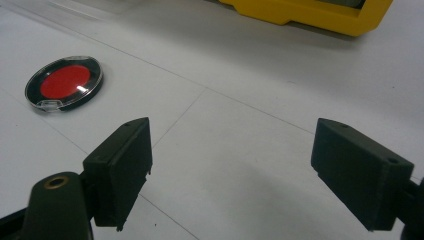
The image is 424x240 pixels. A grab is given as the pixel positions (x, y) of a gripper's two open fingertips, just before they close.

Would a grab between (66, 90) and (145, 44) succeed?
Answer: No

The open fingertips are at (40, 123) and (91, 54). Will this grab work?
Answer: Yes

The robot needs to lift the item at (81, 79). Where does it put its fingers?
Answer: [[19, 113], [111, 61]]

